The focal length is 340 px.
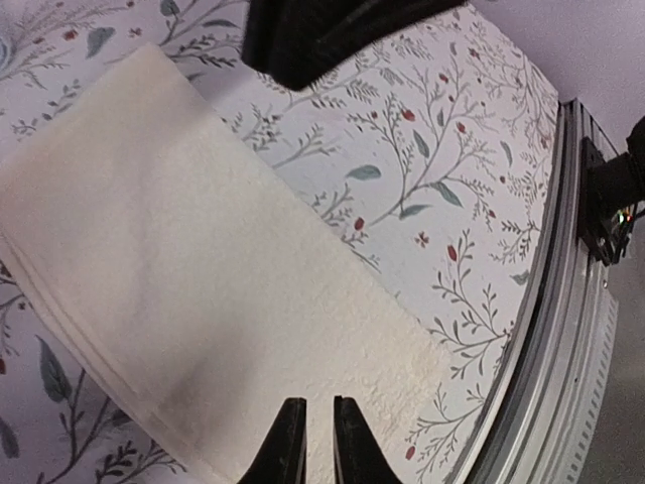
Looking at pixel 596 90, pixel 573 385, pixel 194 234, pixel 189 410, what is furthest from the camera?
pixel 596 90

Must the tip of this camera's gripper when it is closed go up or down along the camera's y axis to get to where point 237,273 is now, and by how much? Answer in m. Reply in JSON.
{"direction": "up", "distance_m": 0.034}

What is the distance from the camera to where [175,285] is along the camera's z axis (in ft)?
0.494

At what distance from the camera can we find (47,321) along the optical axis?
0.123 meters

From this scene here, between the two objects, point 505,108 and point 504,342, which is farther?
point 505,108

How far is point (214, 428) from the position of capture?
0.448 feet

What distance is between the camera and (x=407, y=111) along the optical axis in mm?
245

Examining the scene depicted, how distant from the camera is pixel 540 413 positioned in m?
0.206

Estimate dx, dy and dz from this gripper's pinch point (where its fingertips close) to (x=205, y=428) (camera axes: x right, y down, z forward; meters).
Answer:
(-0.053, 0.036, 0.042)

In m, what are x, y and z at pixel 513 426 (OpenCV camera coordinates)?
(0.144, 0.140, 0.200)

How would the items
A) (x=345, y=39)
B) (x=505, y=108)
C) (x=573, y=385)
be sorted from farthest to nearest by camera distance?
1. (x=505, y=108)
2. (x=573, y=385)
3. (x=345, y=39)

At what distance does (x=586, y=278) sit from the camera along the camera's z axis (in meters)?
0.278

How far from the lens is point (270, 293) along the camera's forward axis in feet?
0.542

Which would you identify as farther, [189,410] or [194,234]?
[194,234]

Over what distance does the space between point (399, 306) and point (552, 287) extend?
173 mm

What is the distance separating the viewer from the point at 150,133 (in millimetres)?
166

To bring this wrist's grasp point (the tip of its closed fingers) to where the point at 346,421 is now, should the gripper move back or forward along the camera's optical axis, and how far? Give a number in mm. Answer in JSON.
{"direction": "back", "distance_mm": 17}

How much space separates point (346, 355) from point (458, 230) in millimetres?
119

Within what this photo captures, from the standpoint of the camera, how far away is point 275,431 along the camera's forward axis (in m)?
0.073

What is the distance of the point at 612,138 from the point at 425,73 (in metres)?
0.473

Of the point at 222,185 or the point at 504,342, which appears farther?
the point at 504,342

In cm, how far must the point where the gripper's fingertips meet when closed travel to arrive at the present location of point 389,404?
9.3

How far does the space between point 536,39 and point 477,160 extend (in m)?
0.361

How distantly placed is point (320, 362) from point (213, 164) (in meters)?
0.116

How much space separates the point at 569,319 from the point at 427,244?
178 mm

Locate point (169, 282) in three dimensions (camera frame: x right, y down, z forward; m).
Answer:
(-0.070, 0.021, 0.150)

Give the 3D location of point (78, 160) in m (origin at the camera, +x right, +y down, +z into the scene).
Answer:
(-0.127, -0.040, 0.148)
